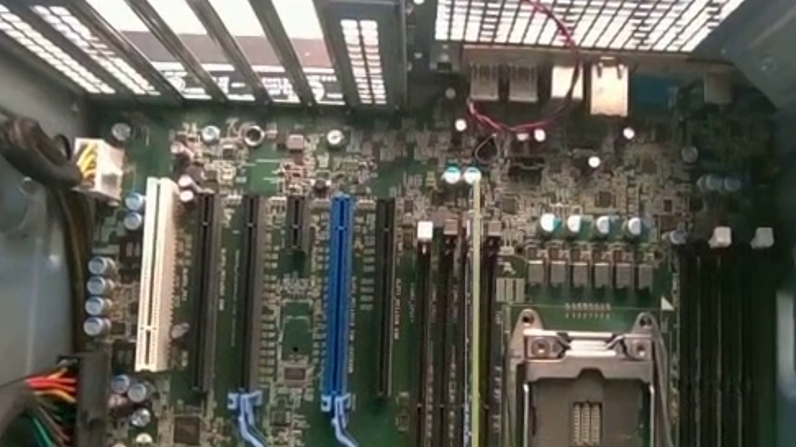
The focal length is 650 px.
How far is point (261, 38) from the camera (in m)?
0.233
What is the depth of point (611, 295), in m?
0.307
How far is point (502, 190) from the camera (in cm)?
30.9
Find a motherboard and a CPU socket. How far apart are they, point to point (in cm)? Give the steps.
Motherboard: pixel (369, 323), depth ≈ 30.1 cm
CPU socket: pixel (583, 418), depth ≈ 29.9 cm
Offset in the image plane ≈ 10.9 cm
Depth offset = 30.1 − 29.9 = 0.2 cm
Straight-line distance = √(offset in the image plane² + depth offset²) = √(10.9² + 0.2²) = 10.9 cm
